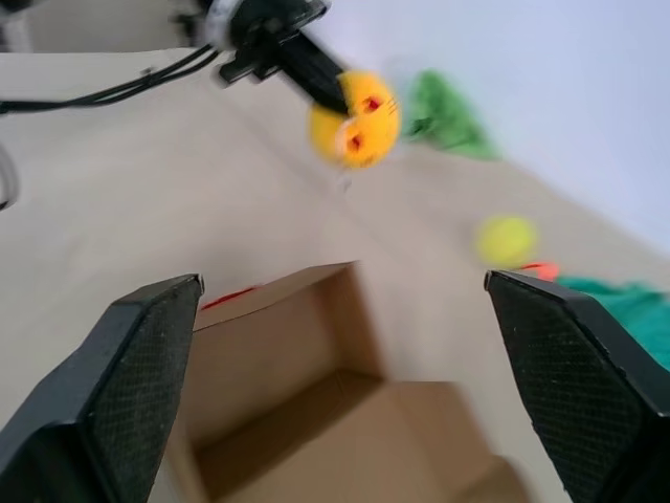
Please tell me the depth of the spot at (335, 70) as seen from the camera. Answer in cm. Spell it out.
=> Twenty-five centimetres.
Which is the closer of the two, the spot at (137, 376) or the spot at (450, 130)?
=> The spot at (137, 376).
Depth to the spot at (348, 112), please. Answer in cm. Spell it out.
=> Twenty-four centimetres.
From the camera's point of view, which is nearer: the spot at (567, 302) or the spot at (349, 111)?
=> The spot at (567, 302).
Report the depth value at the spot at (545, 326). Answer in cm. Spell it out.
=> Eight centimetres.
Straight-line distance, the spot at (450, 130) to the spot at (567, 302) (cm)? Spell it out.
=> Sixty-nine centimetres.
